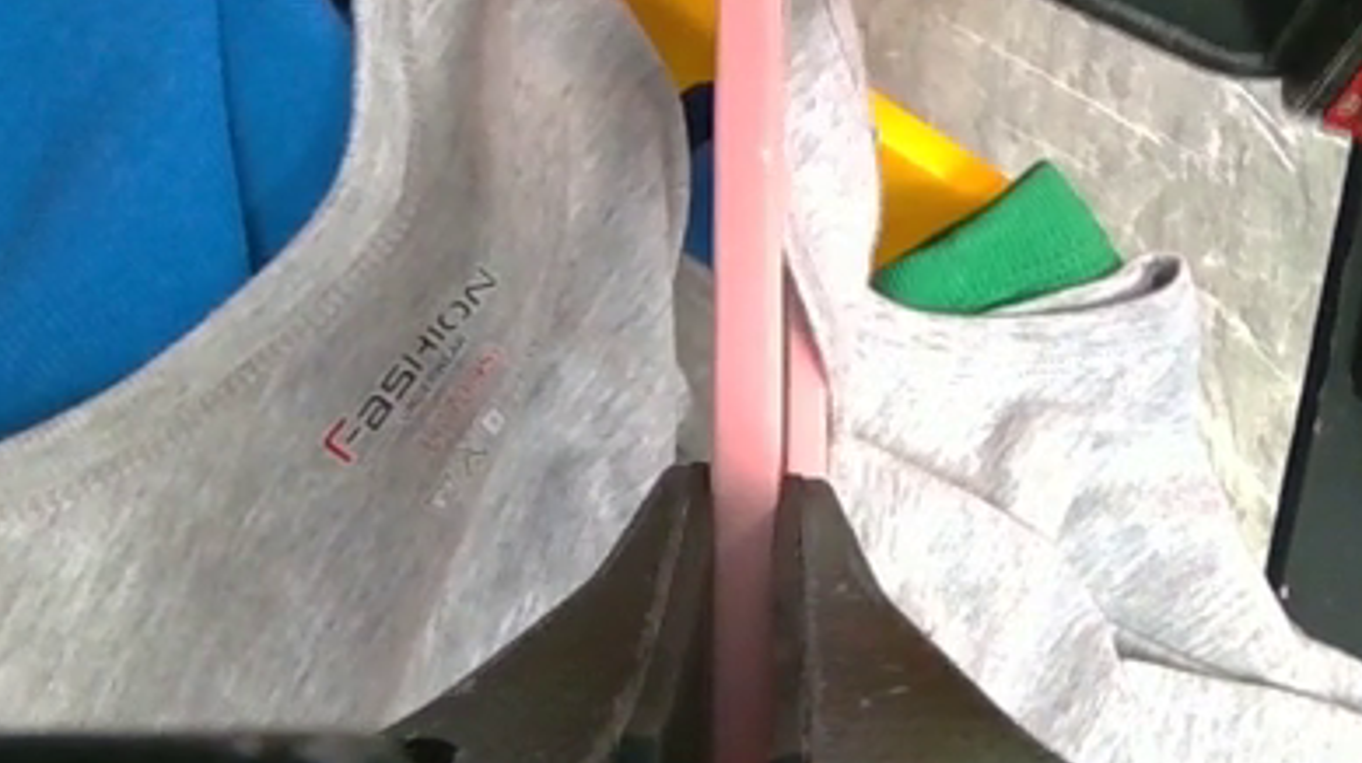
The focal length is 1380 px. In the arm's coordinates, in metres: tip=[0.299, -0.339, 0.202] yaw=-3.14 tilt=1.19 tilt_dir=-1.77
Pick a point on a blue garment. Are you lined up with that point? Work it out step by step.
Blue garment: at (99, 124)
Spot straight below the gripper: (511, 580)
Gap right in the picture ≈ -0.074 m
Gap up in the picture ≈ 0.063 m
Picture right, in the arm's axes = (cos(yaw), sin(yaw)) = (cos(-3.14), sin(-3.14)) = (-1.000, -0.002)
Picture up, in the arm's axes = (-sin(yaw), cos(yaw)) = (0.002, -1.000)
Move = gap right × picture right + gap up × picture up = -0.074 × (-1.000, -0.002) + 0.063 × (0.002, -1.000) = (0.074, -0.063) m
Goal = tip + move = (0.299, -0.339) + (0.074, -0.063) = (0.373, -0.402) m
Length of the move = √(0.074² + (-0.063)²) = 0.097 m
Lined up (within 0.02 m)? 0.097 ≥ 0.02, so no
